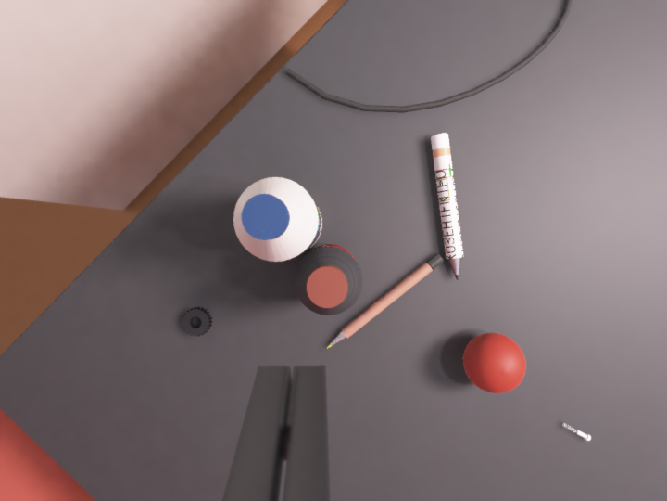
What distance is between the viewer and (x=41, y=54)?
0.588m

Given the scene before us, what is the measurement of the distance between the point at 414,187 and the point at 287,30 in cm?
90.1

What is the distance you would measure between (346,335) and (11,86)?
2.006ft

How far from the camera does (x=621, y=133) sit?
411 millimetres

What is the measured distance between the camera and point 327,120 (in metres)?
0.412

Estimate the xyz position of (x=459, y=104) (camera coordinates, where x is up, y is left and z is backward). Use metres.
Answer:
(0.148, -0.128, -0.411)

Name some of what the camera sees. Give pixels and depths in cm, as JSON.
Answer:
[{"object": "pen", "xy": [388, 299], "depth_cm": 40.9}, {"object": "bottle", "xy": [328, 279], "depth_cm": 29.1}, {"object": "marker", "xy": [447, 201], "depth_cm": 39.8}, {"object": "gear", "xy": [192, 327], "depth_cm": 41.3}, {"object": "bolt", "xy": [576, 431], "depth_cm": 41.9}, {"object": "ball", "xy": [494, 363], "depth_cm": 36.7}]

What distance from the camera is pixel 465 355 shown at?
39.3 centimetres

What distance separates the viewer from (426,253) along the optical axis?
0.417m

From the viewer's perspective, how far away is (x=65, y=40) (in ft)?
1.972

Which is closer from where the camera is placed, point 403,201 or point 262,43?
point 403,201

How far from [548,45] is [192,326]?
1.510 ft

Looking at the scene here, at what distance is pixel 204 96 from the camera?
3.398 feet

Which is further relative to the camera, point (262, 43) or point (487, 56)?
point (262, 43)

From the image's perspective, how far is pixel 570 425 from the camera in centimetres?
42.4

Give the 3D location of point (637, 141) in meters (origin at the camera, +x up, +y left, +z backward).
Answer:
(0.111, -0.310, -0.411)

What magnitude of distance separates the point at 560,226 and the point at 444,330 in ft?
0.526

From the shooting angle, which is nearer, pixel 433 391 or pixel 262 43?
pixel 433 391
